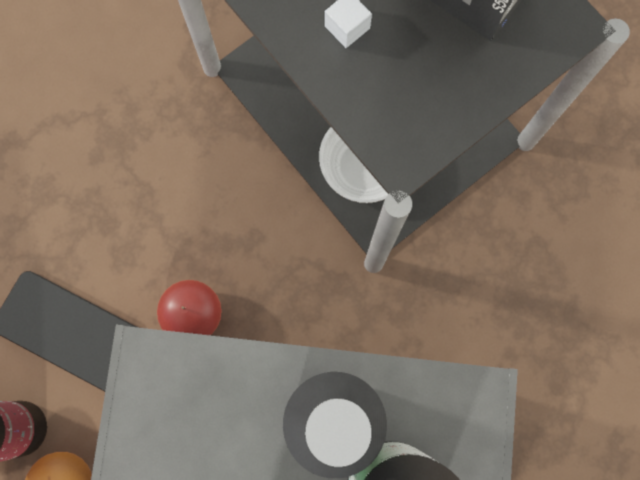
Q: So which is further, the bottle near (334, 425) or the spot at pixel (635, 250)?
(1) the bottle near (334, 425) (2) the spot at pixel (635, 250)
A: (2) the spot at pixel (635, 250)
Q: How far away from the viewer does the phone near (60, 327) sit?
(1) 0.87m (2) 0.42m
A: (1) 0.87m
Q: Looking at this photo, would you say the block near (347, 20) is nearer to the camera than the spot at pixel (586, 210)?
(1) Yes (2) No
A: (1) Yes
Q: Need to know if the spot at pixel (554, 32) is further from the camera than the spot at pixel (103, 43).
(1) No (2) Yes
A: (1) No
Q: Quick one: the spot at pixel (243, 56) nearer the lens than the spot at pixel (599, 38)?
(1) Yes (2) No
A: (2) No
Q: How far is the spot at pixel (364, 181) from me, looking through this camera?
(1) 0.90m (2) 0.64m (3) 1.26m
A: (1) 0.90m
